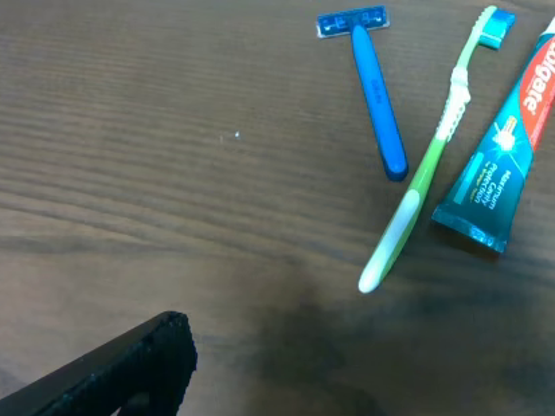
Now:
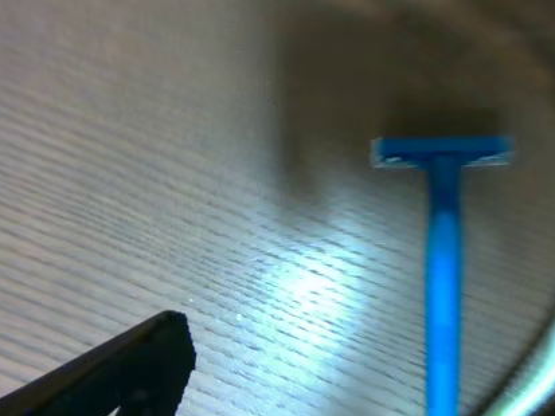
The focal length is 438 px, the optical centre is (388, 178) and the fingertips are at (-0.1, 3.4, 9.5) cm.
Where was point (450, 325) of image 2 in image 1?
[378, 79]
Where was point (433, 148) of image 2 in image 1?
[345, 11]
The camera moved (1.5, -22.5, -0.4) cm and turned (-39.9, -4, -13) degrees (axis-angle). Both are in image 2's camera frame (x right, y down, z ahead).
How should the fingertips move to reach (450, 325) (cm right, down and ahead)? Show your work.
Match in image 1: (378, 79)
Lens distortion: small
With the camera's turn undone = (378, 79) rotated by (39.9, 4, 13) degrees = (500, -388)
Disparity in y = -388 - 325 = -713 px
Pixels from centre = -388 - 178 = -566 px
Depth = (focal length * move down - pixels from centre * move ahead) / disparity = (438 * (-22.5) - (-566) * (-0.4)) / (-713) = (-9855 - 226.4) / (-713) = -10081.4 / (-713) = 14.1 cm
Right of the camera = (x - centre x) * depth / focal length = (450 - 388) * 14.1 / 438 = 2.0 cm
Down from the camera = (y - centre y) * depth / focal length = (325 - 178) * 14.1 / 438 = 4.7 cm
From the fingertips = (right, down, depth) - fingertips = (2.0, 4.7, 14.1) - (-0.1, 3.4, 9.5) = (2.1, 1.3, 4.6) cm
Between the fingers? no
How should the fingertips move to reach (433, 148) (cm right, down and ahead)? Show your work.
Match in image 1: (345, 11)
Lens distortion: small
With the camera's turn undone = (345, 11) rotated by (39.9, 4, 13) degrees = (484, -609)
Disparity in y = -609 - 148 = -757 px
Pixels from centre = -609 - 178 = -787 px
Depth = (focal length * move down - pixels from centre * move ahead) / disparity = (438 * (-22.5) - (-787) * (-0.4)) / (-757) = (-9855 - 314.8) / (-757) = -10169.8 / (-757) = 13.4 cm
Right of the camera = (x - centre x) * depth / focal length = (433 - 388) * 13.4 / 438 = 1.4 cm
Down from the camera = (y - centre y) * depth / focal length = (148 - 178) * 13.4 / 438 = -0.9 cm
From the fingertips = (right, down, depth) - fingertips = (1.4, -0.9, 13.4) - (-0.1, 3.4, 9.5) = (1.5, -4.3, 3.9) cm
Between the fingers? no
